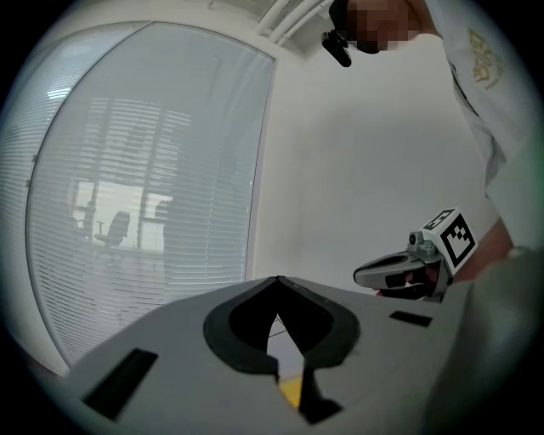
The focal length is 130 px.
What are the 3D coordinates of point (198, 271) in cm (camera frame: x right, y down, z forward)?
(-26.7, 20.0, 40.6)

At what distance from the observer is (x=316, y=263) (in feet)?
1.861

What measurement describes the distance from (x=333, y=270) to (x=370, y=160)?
1.570 feet

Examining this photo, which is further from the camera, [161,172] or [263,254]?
[263,254]

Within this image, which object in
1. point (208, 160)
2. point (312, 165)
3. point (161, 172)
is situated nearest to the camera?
point (161, 172)

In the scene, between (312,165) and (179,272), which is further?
(312,165)

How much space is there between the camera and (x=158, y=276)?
328 mm

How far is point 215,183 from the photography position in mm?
443

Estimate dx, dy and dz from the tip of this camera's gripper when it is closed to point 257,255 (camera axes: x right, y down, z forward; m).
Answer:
(-0.068, 0.110, 0.408)

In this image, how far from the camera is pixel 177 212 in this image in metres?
0.374

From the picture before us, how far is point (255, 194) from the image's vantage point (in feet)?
1.723

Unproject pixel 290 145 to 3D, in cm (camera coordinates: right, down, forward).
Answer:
(9.8, -38.5, 64.4)

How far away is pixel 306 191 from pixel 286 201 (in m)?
0.159

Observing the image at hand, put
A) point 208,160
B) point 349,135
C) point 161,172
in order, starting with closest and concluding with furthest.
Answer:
1. point 161,172
2. point 208,160
3. point 349,135

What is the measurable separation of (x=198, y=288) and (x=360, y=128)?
94.7 cm

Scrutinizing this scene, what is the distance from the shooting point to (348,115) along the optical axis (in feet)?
1.612

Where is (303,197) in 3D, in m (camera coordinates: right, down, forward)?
(0.171, -0.102, 0.681)

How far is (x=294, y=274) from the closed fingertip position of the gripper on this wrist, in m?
0.579

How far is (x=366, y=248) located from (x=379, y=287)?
33.7cm

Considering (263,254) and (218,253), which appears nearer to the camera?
(218,253)

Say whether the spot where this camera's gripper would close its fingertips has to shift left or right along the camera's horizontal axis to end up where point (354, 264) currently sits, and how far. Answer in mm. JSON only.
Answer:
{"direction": "right", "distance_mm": 302}

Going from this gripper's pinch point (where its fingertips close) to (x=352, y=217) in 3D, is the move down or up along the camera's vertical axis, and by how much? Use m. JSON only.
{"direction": "up", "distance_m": 0.047}

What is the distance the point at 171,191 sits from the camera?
36.2cm

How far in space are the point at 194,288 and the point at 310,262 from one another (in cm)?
51.8

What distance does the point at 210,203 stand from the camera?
435 mm

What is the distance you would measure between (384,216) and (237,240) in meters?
0.546

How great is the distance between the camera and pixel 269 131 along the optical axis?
574 millimetres
